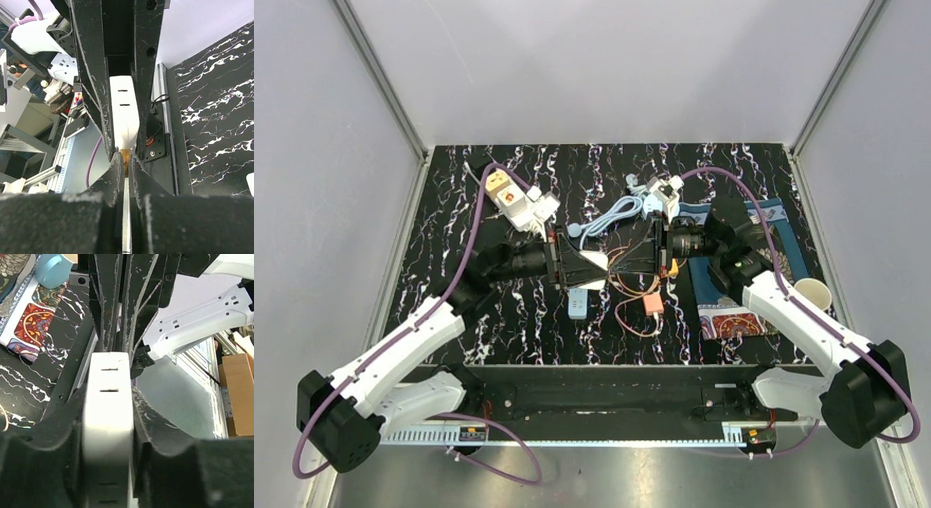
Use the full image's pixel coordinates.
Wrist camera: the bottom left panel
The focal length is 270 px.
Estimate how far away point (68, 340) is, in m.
0.596
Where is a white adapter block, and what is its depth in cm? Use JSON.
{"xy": [107, 415], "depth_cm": 9.1}
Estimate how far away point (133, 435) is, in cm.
9.1
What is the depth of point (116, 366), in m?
0.115
